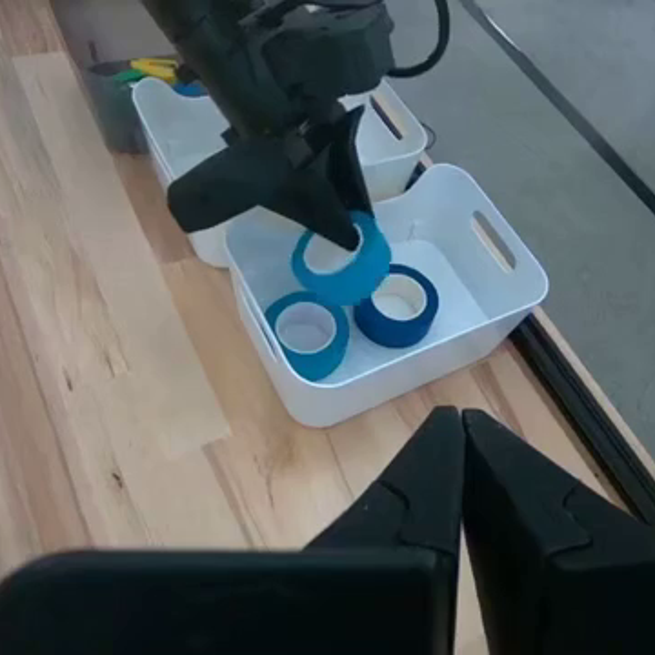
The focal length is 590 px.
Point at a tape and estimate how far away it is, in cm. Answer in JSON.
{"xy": [397, 312], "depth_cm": 44.7}
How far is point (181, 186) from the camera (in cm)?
30.3
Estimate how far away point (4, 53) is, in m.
0.528
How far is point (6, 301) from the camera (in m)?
0.406
